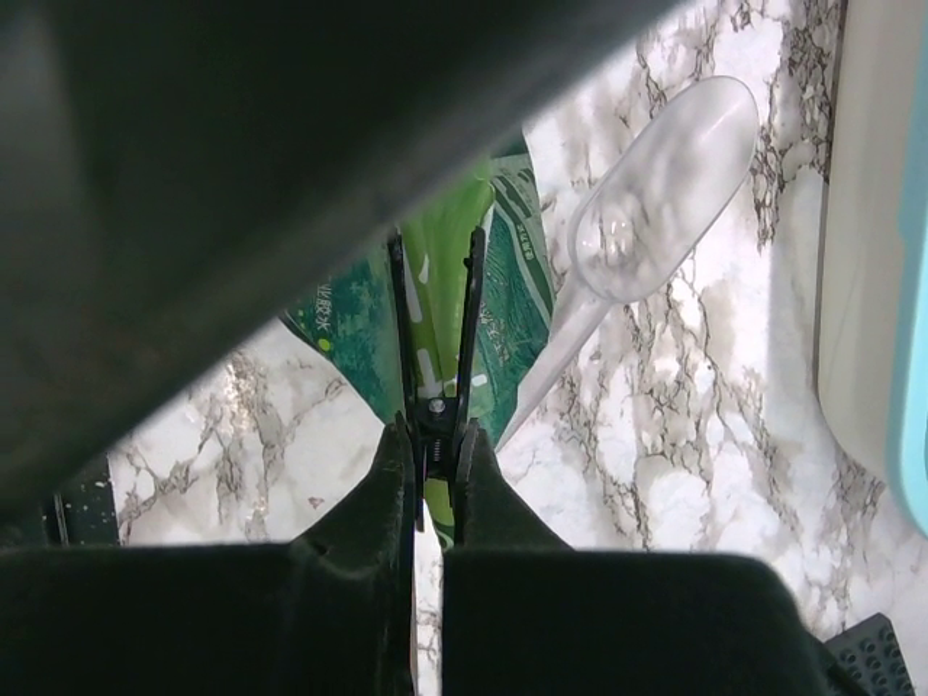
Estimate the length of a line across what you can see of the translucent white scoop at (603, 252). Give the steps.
Real size ~ 6.3 cm
Opposite edges: (570, 226), (653, 292)
Size in the image = sqrt((653 - 570)**2 + (292 - 226)**2) = 106 px
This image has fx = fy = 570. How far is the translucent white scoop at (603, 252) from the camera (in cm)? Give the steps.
Distance = focal length * real size / size in the image = 570 * 6.3 / 106 = 33.9 cm
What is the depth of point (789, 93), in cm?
32.0
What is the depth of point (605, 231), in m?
0.321
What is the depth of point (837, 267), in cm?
32.1
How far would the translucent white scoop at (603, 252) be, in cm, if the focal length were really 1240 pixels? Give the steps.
Distance = focal length * real size / size in the image = 1240 * 6.3 / 106 = 73.7 cm
